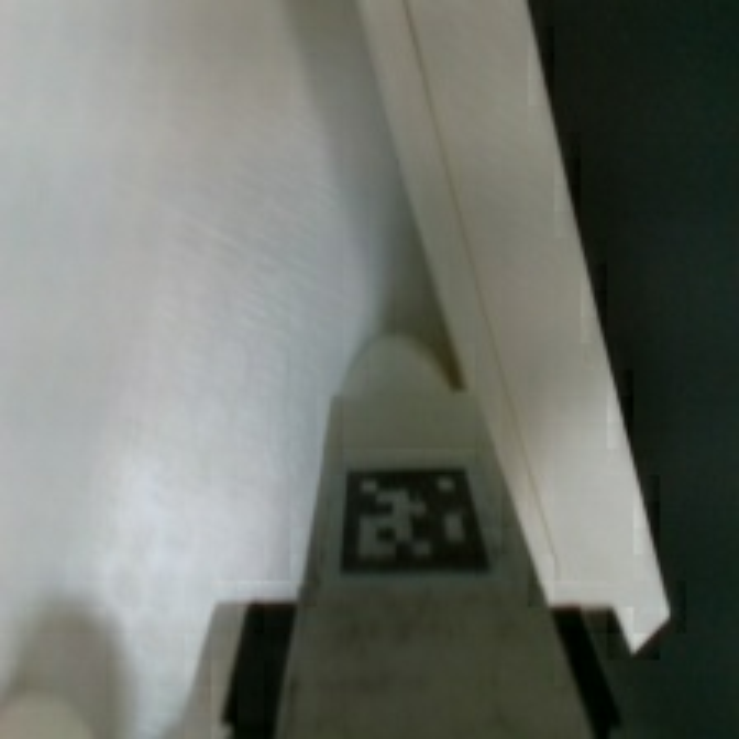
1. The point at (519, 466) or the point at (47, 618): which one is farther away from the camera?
The point at (47, 618)
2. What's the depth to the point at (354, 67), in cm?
12.3 cm
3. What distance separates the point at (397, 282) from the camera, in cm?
13.0 cm
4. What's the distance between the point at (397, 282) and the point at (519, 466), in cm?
3.9 cm
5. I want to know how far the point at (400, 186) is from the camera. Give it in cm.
12.7 cm
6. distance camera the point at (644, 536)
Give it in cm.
11.7 cm
